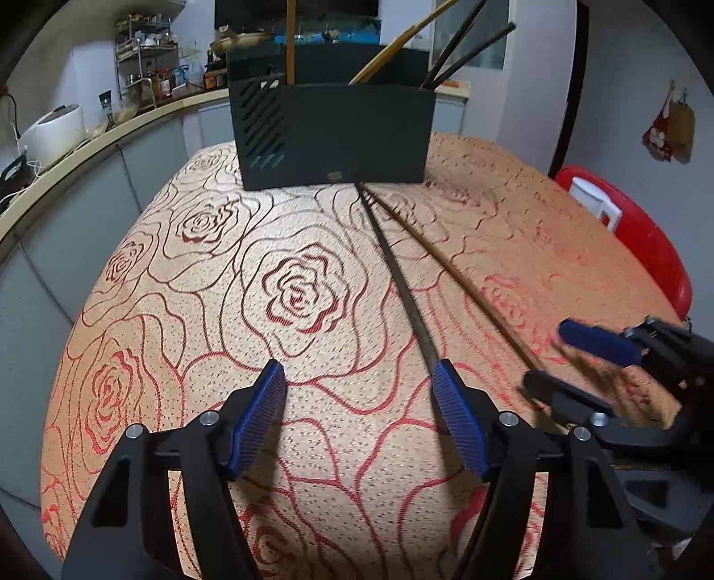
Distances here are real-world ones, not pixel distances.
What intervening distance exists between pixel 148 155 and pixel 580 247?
109.6 cm

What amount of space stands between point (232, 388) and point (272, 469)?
4.6 cm

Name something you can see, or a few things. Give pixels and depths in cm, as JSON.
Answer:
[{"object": "dark chopstick", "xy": [397, 277], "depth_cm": 18.3}]

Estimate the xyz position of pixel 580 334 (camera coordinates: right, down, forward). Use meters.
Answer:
(0.134, 0.023, 0.123)

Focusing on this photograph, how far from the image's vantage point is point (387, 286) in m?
0.176

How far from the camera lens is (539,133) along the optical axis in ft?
2.415

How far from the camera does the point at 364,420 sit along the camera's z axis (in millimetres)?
116

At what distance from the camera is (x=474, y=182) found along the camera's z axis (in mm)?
316

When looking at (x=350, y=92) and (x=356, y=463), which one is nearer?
(x=356, y=463)

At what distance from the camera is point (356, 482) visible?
0.096m

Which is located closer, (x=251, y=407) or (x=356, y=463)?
(x=251, y=407)

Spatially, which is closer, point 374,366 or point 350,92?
point 374,366

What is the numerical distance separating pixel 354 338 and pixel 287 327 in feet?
0.126

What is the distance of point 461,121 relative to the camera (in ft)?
3.141

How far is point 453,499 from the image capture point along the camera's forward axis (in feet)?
0.292

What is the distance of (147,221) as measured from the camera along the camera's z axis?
0.239 meters

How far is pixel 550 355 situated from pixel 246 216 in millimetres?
268

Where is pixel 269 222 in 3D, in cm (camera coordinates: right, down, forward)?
(-7.6, -6.4, 22.7)
